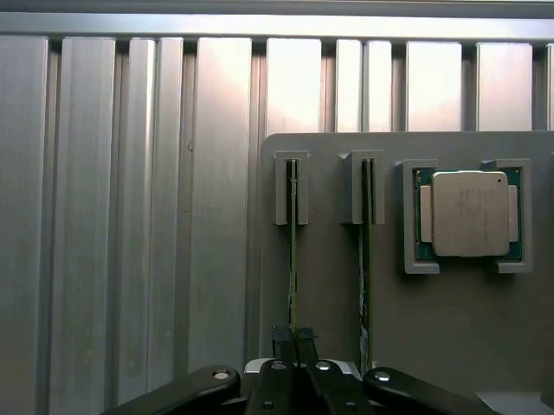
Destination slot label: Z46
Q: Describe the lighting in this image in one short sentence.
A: The lighting is uneven, with bright glare on the metal slats near the top and darker areas elsewhere.
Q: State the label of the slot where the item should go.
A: Slot Z46
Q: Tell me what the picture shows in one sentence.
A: A black gripper is at two thin upright boards in slotted grey holders on a grey panel, with a processor held to the right and a slatted metal surface behind.
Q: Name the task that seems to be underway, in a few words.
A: Handling computer parts with a gripper
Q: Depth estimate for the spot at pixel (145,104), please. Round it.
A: Approximately 0.20 meters.
